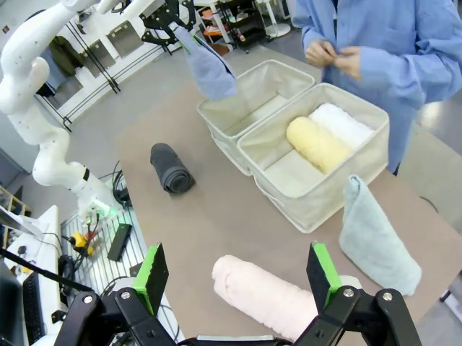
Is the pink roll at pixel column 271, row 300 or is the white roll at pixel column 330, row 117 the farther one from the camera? white roll
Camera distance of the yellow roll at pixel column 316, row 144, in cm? 57.0
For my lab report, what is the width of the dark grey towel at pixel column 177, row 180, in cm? 7.7
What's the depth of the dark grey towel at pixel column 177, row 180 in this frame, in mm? 695
